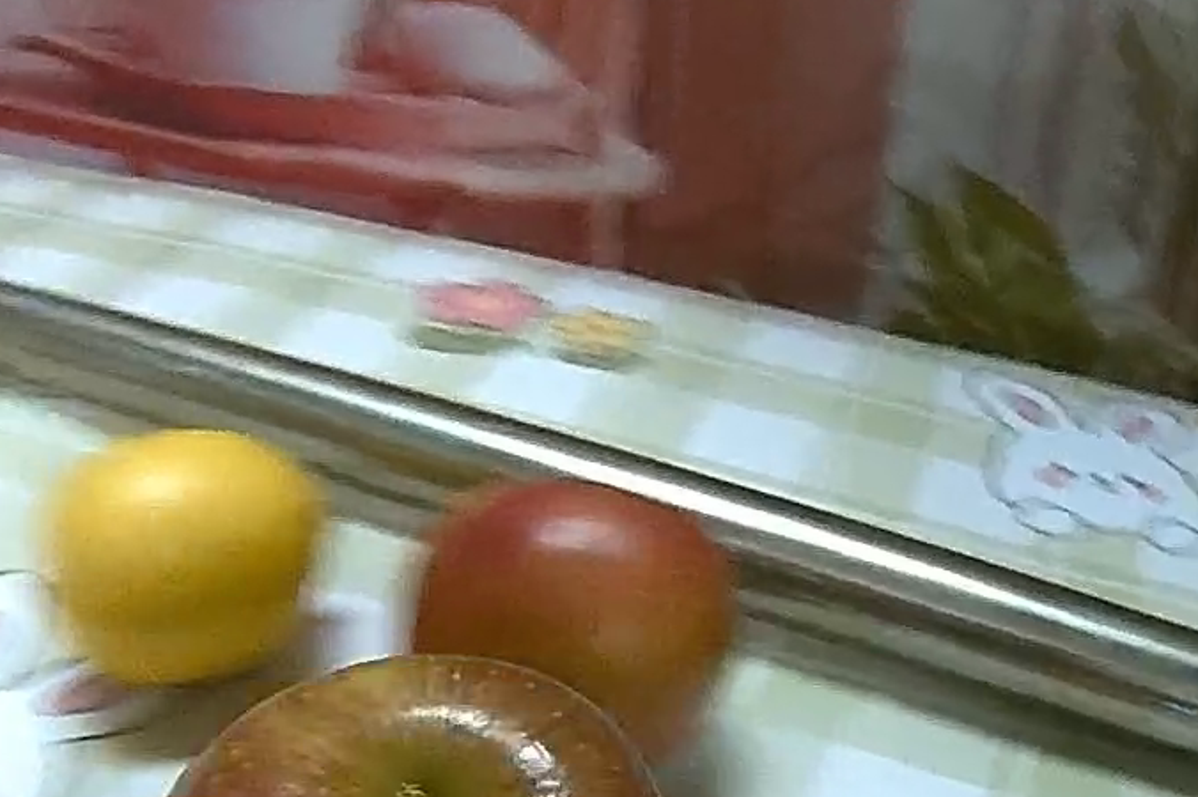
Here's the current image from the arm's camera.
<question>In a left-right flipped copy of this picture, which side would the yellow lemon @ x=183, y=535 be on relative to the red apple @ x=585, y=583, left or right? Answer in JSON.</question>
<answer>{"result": "right"}</answer>
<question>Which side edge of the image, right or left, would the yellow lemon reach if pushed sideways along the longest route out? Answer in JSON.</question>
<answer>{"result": "right"}</answer>
